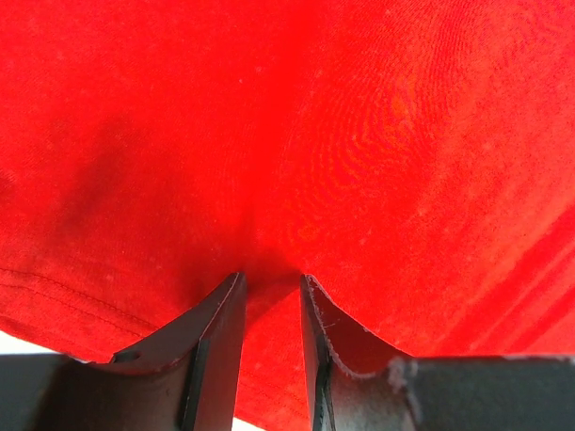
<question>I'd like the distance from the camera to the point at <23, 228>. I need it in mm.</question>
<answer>121 millimeters</answer>
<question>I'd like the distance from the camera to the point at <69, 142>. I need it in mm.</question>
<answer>114 millimeters</answer>
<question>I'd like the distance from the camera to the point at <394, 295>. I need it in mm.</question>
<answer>178 millimeters</answer>
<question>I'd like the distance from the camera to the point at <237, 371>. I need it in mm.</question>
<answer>125 millimeters</answer>
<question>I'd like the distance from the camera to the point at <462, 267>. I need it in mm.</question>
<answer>183 millimeters</answer>
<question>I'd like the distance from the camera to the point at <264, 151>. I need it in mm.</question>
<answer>133 millimeters</answer>
